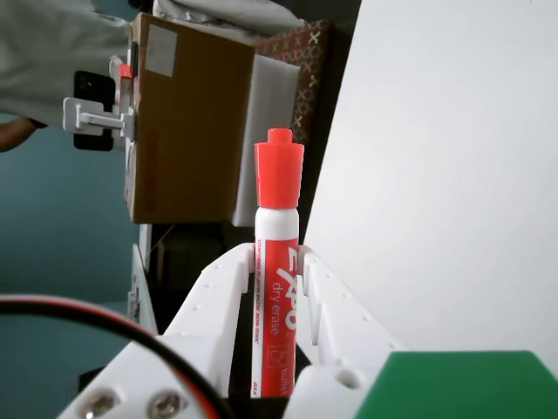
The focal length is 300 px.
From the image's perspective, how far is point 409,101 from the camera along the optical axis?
12.69 inches

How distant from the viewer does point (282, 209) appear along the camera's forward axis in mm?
140

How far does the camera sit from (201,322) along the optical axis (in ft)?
0.293

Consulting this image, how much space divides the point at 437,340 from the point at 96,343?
3.143 metres

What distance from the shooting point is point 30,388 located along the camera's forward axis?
2354mm

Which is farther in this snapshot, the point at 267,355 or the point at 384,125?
the point at 384,125

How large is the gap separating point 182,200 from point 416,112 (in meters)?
0.819

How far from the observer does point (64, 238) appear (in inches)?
99.64

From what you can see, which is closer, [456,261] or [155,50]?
[456,261]

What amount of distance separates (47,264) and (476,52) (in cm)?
315.4

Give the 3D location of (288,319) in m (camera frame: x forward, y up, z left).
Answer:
(0.146, -0.051, -0.005)

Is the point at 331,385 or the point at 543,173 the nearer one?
the point at 331,385

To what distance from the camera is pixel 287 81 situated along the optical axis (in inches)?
39.15

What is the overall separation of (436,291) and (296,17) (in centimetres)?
123.5

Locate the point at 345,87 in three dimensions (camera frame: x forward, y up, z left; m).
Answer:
(0.407, 0.169, -0.092)

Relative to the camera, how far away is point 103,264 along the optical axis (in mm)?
2745

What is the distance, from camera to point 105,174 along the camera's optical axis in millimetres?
2499

